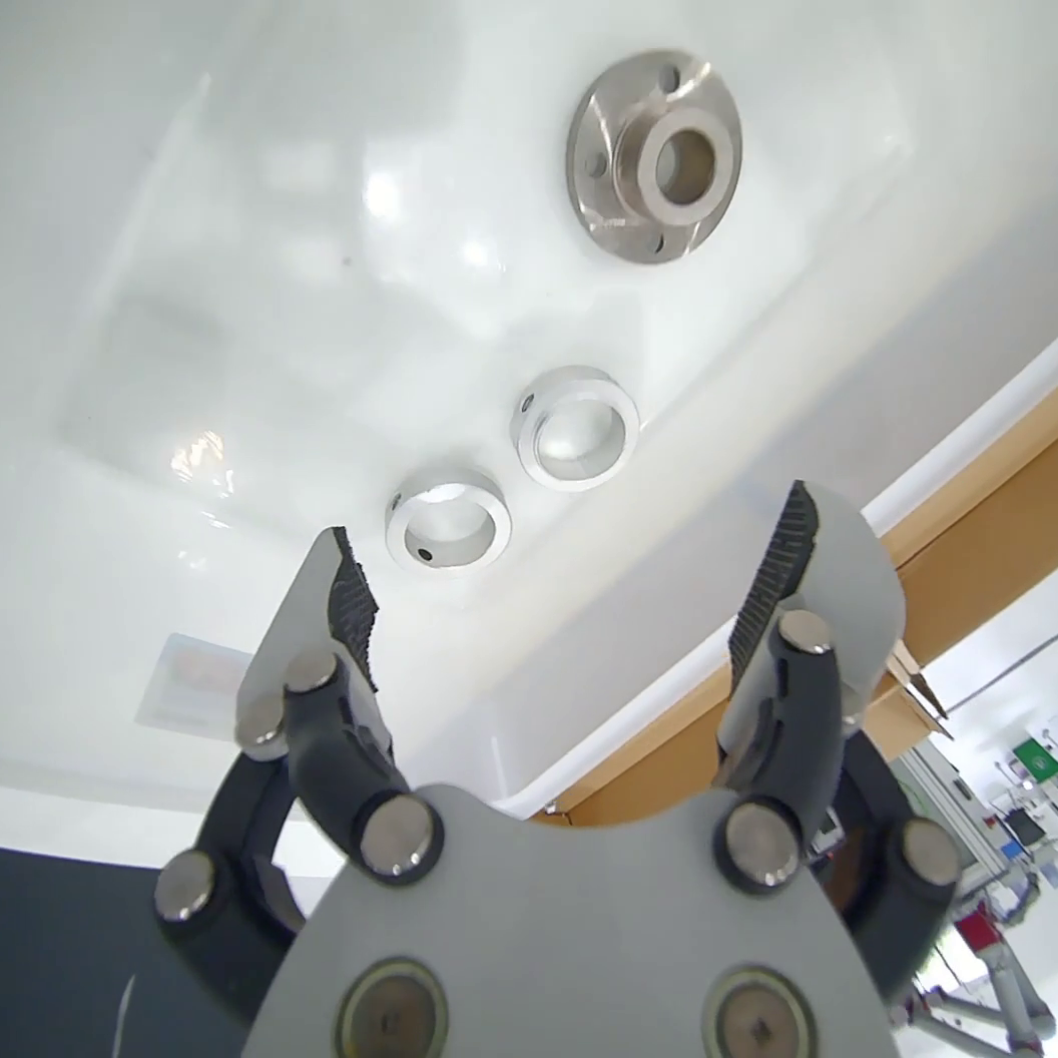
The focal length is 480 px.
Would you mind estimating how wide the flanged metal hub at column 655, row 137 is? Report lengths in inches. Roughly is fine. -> 2
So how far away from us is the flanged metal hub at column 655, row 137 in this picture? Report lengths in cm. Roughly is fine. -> 12
